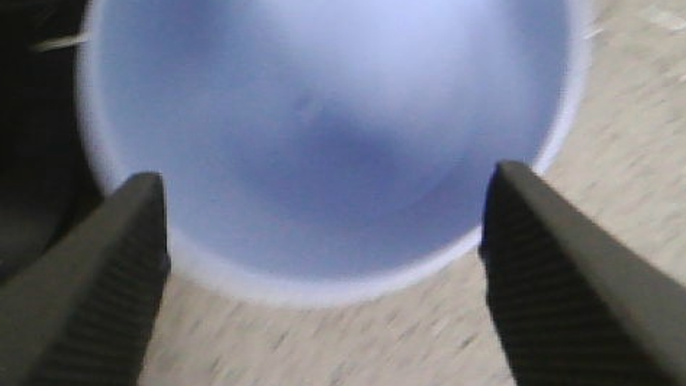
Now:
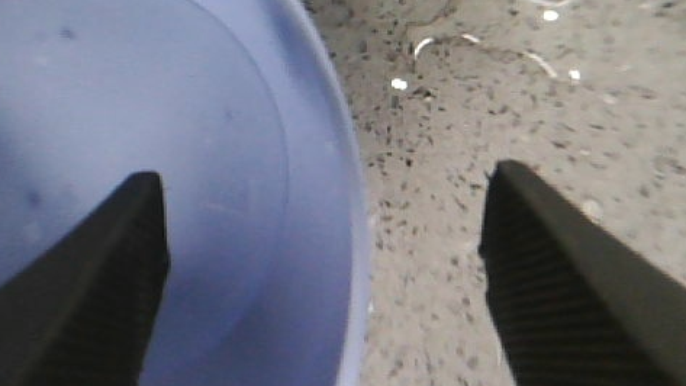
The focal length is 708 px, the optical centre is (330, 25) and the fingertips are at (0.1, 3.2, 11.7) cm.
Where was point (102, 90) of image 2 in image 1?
[359, 30]
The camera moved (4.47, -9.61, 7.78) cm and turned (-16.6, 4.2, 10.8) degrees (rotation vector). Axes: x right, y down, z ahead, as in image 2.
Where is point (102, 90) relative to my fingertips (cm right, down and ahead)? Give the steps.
In image 1: (359, 30)
Lens distortion: small
With the camera's turn undone = (359, 30) rotated by (16.6, -4.2, -10.8) degrees = (288, -180)
Parallax in y = -180 - 90 = -270 px
Pixels from centre = -180 - 25 = -205 px
Depth = (focal length * move down - pixels from centre * move ahead) / parallax = (708 * (-9.61) - (-205) * 7.78) / (-270) = (-6803.88 - (-1594.9)) / (-270) = -5208.98 / (-270) = 19.3 cm
Right of the camera = (x - centre x) * depth / focal length = (102 - 330) * 19.3 / 708 = -6.2 cm
Down from the camera = (y - centre y) * depth / focal length = (90 - 25) * 19.3 / 708 = 1.8 cm
From the fingertips = (right, down, depth) - fingertips = (-6.2, 1.8, 19.3) - (0.1, 3.2, 11.7) = (-6.3, -1.4, 7.6) cm
If I closed now, would that point be between the fingertips? no
